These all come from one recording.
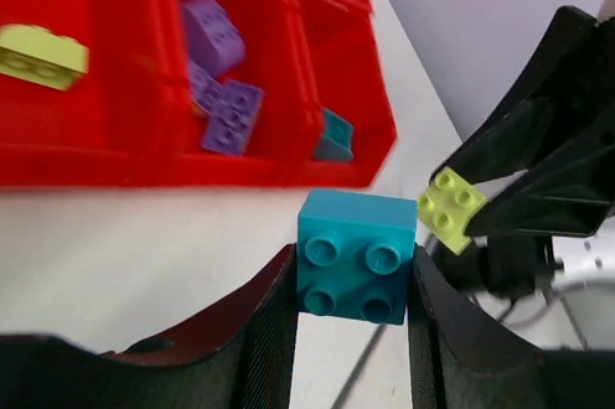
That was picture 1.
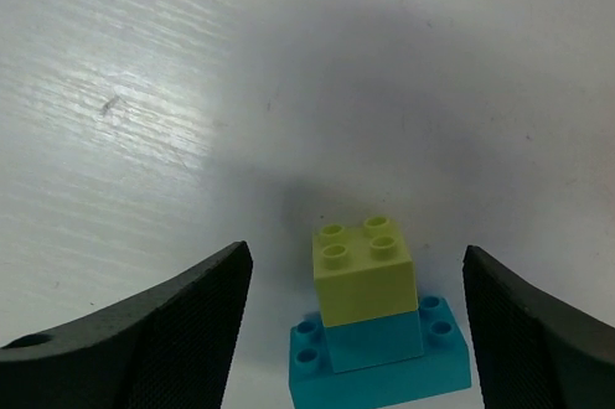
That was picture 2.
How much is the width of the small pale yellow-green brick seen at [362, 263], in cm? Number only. 3
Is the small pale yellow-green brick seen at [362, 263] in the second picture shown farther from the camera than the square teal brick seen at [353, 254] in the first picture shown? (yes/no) yes
